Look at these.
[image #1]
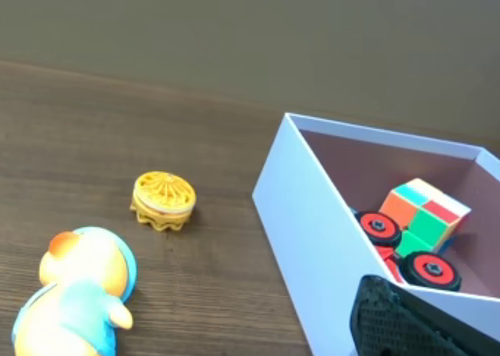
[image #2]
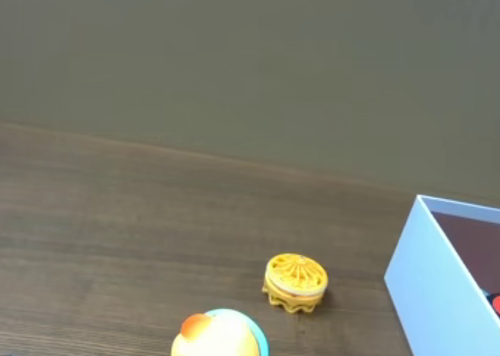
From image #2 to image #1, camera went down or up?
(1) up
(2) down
2
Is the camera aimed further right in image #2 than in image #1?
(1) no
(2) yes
1
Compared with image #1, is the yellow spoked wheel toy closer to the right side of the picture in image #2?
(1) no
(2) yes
2
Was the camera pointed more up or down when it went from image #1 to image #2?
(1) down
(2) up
2
